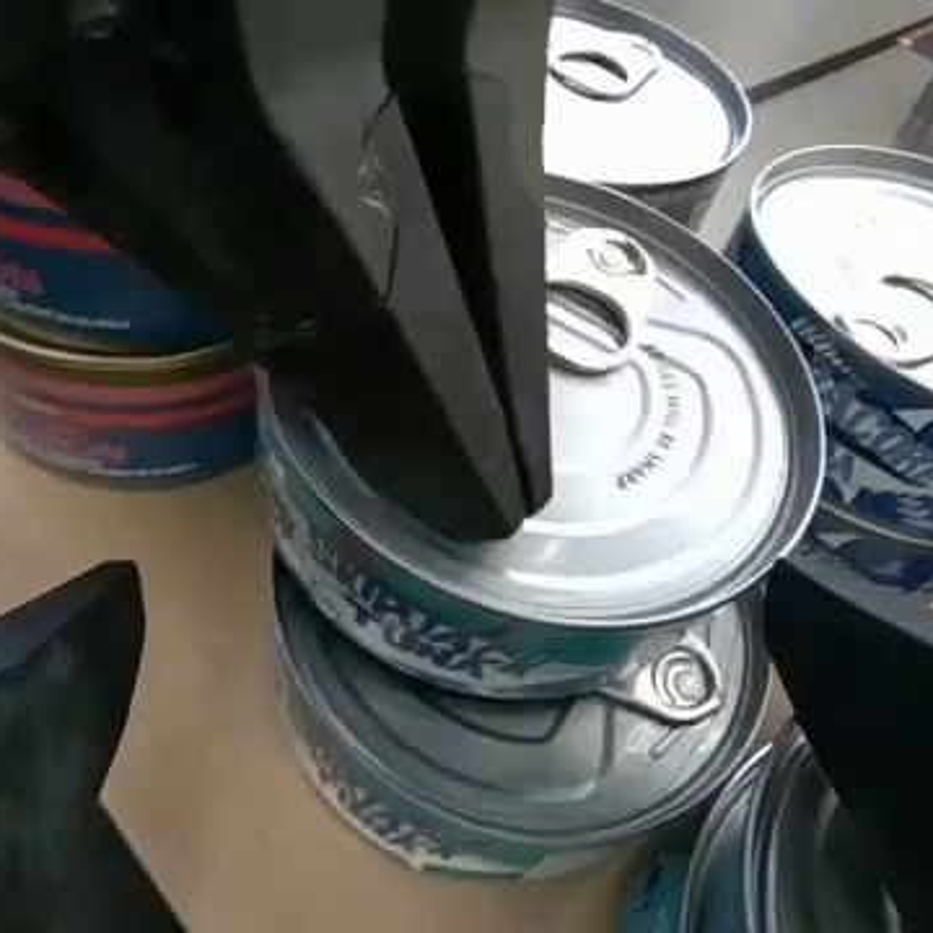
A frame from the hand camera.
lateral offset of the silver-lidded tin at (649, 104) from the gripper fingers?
Right 4.5 cm.

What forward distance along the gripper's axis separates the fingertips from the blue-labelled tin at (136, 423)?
5.8 cm.

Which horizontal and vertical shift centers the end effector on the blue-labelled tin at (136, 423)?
Left 6.1 cm, up 0.7 cm.

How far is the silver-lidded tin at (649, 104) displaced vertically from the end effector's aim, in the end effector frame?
Up 6.5 cm.

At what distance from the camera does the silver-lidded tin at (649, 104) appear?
18.8 cm.

